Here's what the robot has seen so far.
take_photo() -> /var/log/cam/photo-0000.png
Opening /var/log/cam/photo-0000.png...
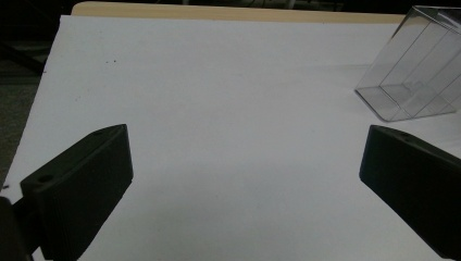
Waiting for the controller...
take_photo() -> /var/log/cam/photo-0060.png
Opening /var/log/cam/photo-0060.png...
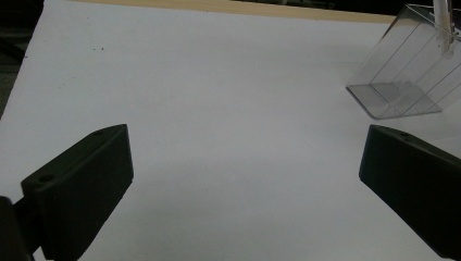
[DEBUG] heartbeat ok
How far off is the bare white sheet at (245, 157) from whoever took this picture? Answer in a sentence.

Along the camera's viewing axis, the bare white sheet at (245, 157) is 0.208 meters out.

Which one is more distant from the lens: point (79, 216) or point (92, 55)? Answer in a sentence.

Checking point (79, 216) against point (92, 55), the farther from the camera turns out to be point (92, 55).

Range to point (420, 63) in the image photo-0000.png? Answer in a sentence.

Point (420, 63) in the image photo-0000.png is at a depth of 0.251 meters.

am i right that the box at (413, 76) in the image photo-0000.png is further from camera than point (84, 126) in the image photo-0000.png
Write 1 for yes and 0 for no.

1

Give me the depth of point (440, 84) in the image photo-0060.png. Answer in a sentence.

Point (440, 84) in the image photo-0060.png is at a depth of 0.266 meters.

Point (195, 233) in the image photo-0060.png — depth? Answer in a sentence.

The distance between the lens and point (195, 233) in the image photo-0060.png is 0.162 meters.

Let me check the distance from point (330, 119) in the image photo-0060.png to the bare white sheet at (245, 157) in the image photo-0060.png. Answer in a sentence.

The straight-line distance between point (330, 119) in the image photo-0060.png and the bare white sheet at (245, 157) in the image photo-0060.png is 0.120 meters.

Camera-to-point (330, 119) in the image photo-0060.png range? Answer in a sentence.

Point (330, 119) in the image photo-0060.png appears at a camera distance of 0.265 meters.

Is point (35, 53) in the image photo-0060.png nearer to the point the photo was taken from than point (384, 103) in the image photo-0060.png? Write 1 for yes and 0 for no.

1

